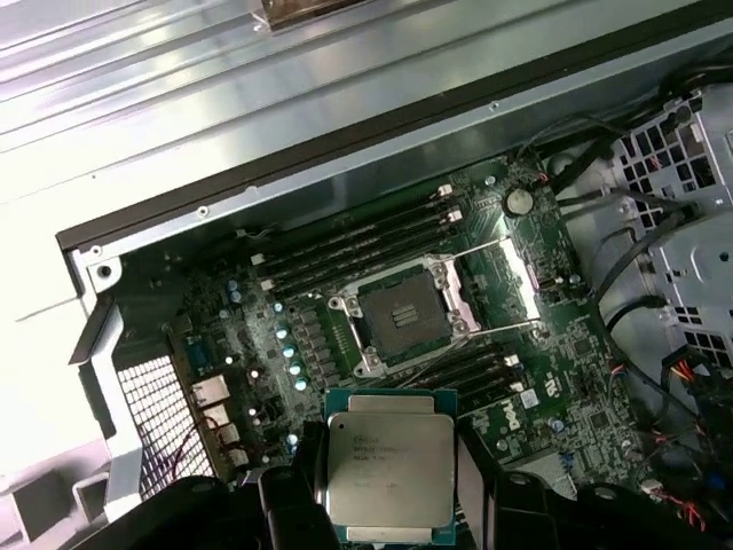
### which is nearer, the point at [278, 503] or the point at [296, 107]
Between the point at [278, 503] and the point at [296, 107], the one closer to the camera is the point at [278, 503].

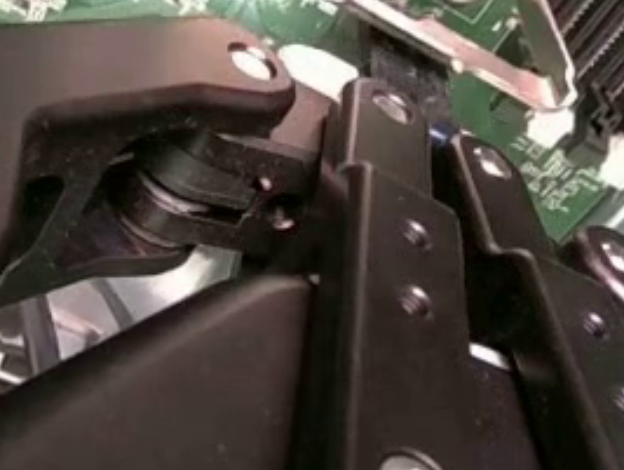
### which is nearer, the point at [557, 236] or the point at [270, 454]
Between the point at [557, 236] and the point at [270, 454], the one closer to the camera is the point at [270, 454].

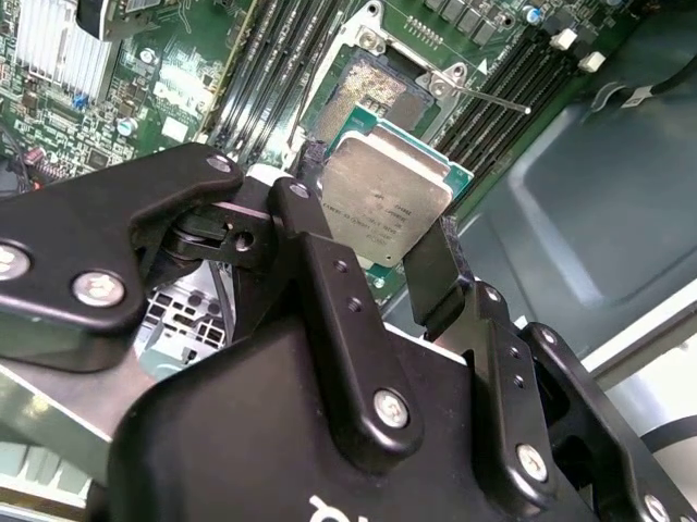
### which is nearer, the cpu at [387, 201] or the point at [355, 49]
Between the cpu at [387, 201] and the point at [355, 49], the one closer to the camera is the cpu at [387, 201].

